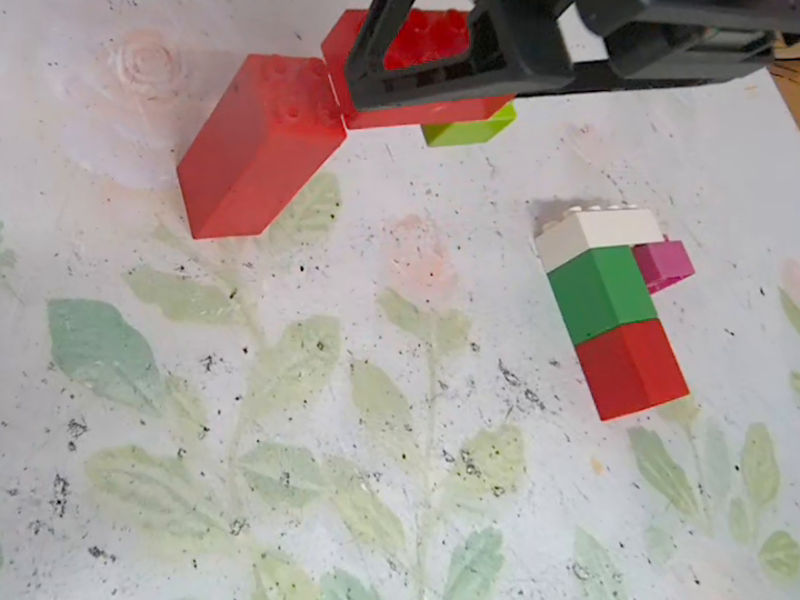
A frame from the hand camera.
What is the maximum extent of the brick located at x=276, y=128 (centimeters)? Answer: 8.4 centimeters
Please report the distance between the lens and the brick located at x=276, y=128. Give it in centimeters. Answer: 25.3 centimeters
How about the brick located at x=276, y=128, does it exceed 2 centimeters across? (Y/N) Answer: Y
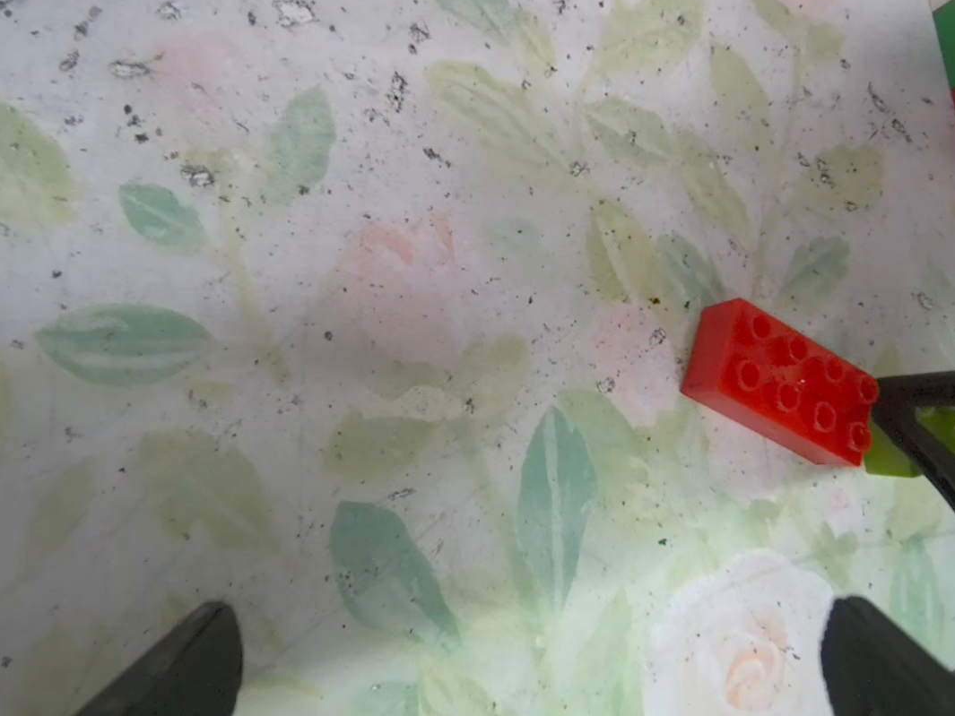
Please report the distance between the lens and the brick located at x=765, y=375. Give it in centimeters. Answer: 19.9 centimeters
